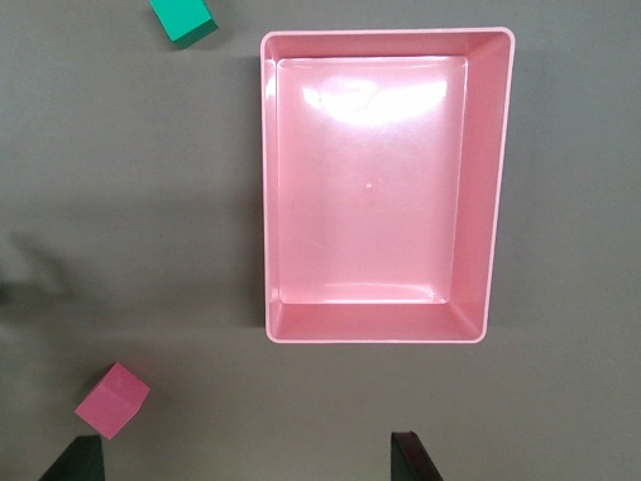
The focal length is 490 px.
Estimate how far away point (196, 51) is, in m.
0.56
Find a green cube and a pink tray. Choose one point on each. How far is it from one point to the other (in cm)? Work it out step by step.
Green cube: pixel (180, 6), depth ≈ 50.7 cm
Pink tray: pixel (384, 123), depth ≈ 57.5 cm
Offset across the image ≈ 25.0 cm
Depth offset = 57.5 − 50.7 = 6.8 cm
Distance = √(offset across the image² + depth offset²) = √(25.0² + 6.8²) = 25.9 cm
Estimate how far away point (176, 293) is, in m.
0.64
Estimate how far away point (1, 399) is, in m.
0.70
